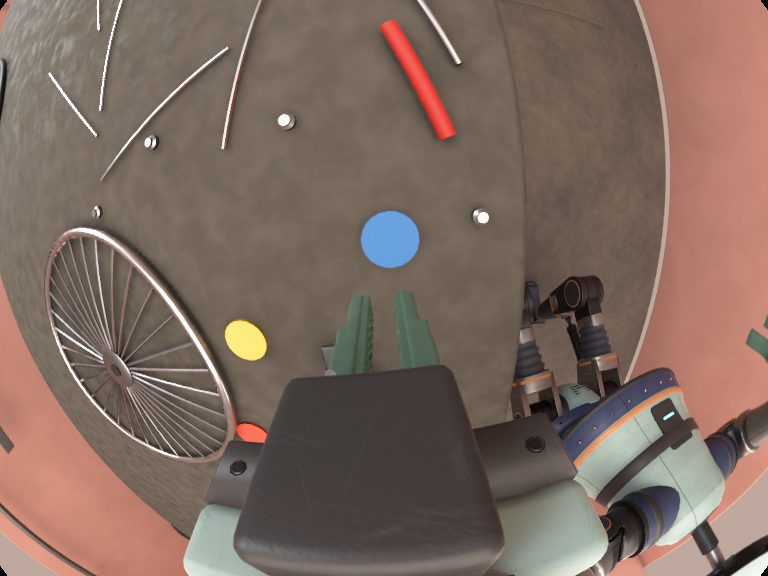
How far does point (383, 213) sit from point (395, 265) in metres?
0.066

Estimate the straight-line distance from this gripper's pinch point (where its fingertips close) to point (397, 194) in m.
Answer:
0.197

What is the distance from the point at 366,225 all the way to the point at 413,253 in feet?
0.217

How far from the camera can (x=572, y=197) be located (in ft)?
3.420

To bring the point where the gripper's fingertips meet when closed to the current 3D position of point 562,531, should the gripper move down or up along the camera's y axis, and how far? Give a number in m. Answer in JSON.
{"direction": "down", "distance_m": 0.031}

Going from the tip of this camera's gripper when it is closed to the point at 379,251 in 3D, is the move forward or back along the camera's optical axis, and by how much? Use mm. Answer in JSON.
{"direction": "forward", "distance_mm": 174}

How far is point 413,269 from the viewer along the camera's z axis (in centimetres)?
35.9

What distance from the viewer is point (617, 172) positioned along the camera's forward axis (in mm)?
985

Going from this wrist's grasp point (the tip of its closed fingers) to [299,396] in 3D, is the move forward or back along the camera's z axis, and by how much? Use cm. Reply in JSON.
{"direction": "back", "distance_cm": 12.4}

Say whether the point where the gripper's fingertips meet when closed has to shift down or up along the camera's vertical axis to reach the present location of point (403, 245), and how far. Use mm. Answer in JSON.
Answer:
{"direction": "up", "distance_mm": 62}

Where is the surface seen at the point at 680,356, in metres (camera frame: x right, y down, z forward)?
(1.786, 0.413, 1.015)

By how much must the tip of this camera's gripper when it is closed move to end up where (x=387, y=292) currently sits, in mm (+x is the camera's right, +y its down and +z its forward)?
(5, -5, 201)

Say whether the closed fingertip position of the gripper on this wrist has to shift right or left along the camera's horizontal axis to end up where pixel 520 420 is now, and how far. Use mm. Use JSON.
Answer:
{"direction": "right", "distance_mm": 32}

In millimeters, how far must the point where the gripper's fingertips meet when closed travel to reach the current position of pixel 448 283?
216

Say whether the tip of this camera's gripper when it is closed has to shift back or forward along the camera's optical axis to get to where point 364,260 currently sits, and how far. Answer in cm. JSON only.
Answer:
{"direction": "forward", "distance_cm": 18.5}

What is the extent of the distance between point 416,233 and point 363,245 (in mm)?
65

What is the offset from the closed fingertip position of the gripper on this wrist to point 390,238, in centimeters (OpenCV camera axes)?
(0.8, -7.0, 16.9)

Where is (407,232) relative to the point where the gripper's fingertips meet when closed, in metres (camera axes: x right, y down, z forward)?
(0.028, -0.077, 0.166)

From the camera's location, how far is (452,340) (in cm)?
40.0

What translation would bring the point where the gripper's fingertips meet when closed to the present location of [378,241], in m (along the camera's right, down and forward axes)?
(-0.006, -0.066, 0.170)
